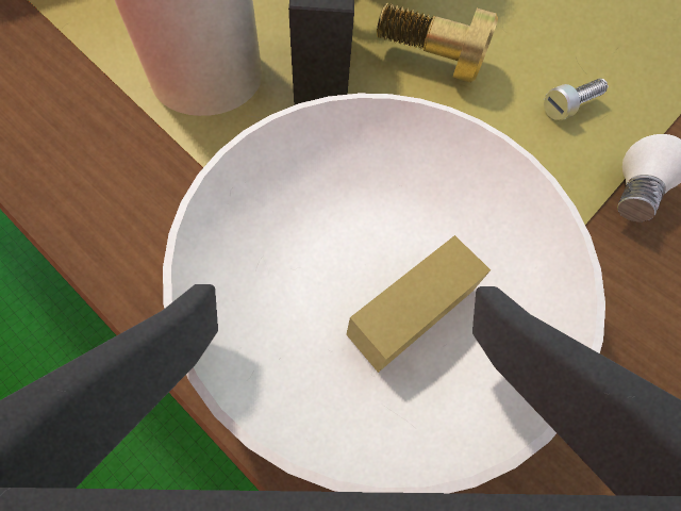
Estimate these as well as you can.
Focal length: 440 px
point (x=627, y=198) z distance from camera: 8.4 inches
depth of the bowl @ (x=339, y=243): 8.3 inches
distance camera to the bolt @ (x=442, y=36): 9.9 inches
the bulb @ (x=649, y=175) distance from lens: 8.5 inches
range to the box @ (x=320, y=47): 8.6 inches
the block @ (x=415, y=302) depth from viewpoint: 6.9 inches
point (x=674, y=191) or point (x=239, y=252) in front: point (x=239, y=252)
